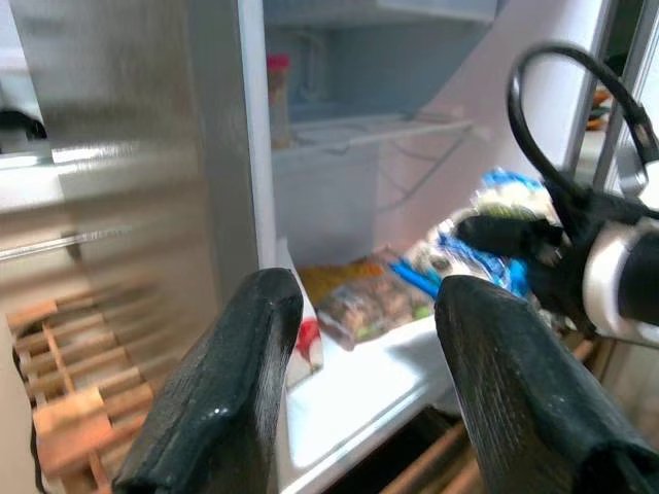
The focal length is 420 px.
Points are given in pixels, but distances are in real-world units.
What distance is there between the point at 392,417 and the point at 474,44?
40.1cm

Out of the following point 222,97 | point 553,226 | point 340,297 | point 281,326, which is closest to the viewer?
point 281,326

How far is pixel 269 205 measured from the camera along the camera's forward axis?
0.659 ft

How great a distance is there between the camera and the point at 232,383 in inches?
2.40

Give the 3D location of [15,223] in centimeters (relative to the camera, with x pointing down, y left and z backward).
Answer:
(-2.5, 36.5, -46.7)

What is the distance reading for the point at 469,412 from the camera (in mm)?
86

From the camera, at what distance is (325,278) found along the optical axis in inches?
18.62

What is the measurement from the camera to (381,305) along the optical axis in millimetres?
428

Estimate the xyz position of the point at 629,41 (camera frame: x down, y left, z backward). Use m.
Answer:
(-0.182, -0.261, -0.370)

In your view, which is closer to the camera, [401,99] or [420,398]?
[420,398]

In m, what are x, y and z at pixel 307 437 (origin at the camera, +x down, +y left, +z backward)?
(0.145, 0.022, -0.313)

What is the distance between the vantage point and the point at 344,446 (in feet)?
1.050

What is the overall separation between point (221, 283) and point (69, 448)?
26.6cm

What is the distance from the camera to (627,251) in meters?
0.190

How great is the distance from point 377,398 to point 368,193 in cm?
29.1

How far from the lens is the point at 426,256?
0.305 m

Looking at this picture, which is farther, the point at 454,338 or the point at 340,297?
the point at 340,297

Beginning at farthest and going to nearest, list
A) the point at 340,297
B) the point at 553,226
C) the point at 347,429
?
the point at 340,297 > the point at 347,429 > the point at 553,226

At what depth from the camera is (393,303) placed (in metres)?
0.438

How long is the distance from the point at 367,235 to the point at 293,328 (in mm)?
493

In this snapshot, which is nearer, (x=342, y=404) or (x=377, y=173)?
(x=342, y=404)

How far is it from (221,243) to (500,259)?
171mm

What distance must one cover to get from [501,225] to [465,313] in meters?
0.181
